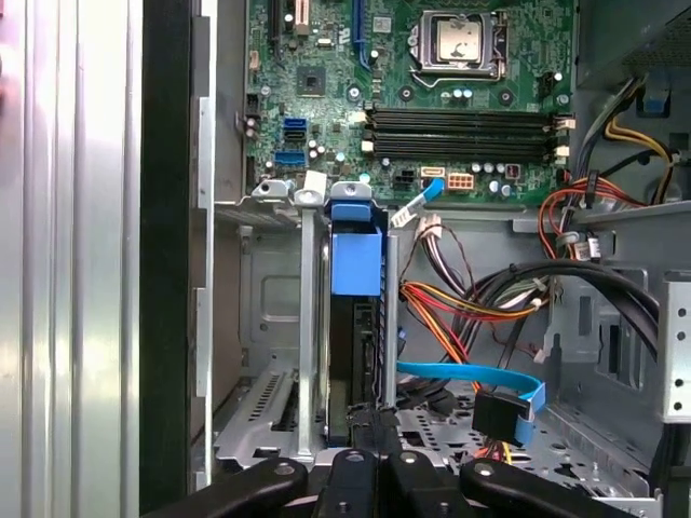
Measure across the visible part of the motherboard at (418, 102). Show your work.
Actual size ≈ 24.4 cm
Opposite edges: (246, 102), (570, 102)
Size in the image = 570 - 246 = 324 px
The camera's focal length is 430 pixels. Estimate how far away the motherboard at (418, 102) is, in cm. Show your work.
Depth = focal length * actual size / size in the image = 430 * 24.4 / 324 = 32.4 cm
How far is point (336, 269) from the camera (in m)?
0.183
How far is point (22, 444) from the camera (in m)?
0.342
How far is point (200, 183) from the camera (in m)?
0.171
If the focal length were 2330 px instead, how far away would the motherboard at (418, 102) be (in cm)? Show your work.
Depth = focal length * actual size / size in the image = 2330 * 24.4 / 324 = 175.5 cm
